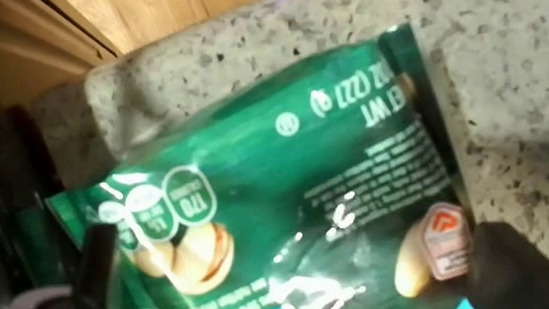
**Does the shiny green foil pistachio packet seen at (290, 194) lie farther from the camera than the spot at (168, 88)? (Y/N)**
N

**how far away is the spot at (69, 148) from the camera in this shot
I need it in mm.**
About 209 mm

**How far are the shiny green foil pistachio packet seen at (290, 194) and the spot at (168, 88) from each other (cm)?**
About 6.9 cm

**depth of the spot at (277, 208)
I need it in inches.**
About 6.5 in

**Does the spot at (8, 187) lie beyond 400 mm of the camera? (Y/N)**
N

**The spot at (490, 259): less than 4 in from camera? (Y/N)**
N

